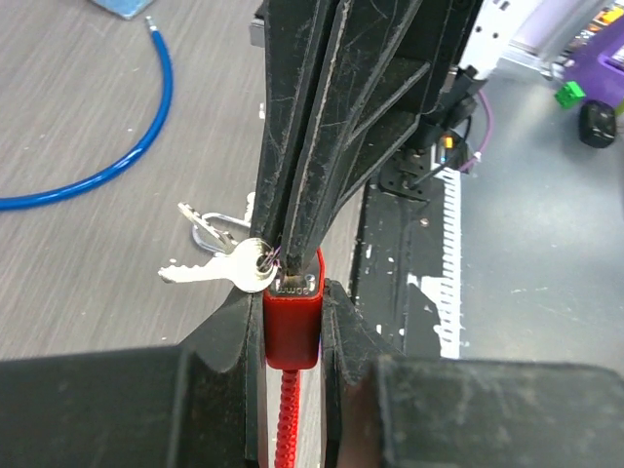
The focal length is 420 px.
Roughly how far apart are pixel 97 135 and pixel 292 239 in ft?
1.485

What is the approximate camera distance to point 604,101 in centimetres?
72.5

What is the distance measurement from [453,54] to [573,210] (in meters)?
0.593

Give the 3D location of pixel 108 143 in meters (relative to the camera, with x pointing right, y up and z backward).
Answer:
(-0.233, 0.103, -0.478)

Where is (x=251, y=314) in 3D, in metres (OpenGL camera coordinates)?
(-0.015, -0.020, -0.104)

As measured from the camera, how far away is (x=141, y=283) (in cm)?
42.0

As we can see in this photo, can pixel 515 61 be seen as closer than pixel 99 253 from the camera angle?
No

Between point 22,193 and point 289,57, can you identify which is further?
point 22,193

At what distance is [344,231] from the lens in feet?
1.665

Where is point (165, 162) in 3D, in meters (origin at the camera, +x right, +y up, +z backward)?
(-0.170, 0.083, -0.485)

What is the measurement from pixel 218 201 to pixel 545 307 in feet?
1.395

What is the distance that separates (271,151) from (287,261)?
30 millimetres

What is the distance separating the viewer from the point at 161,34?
0.569m

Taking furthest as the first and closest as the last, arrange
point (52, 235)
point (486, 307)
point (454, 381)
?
point (486, 307)
point (52, 235)
point (454, 381)

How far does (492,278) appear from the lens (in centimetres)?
53.0

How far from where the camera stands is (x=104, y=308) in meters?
0.401

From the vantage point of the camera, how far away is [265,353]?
0.132m

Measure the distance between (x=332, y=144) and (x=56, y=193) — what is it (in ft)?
1.379

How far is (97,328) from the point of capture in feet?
1.286

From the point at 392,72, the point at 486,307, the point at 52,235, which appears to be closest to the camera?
the point at 392,72

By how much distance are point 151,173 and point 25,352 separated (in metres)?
0.217

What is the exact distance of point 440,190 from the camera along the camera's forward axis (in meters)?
0.570

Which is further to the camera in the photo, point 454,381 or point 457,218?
point 457,218
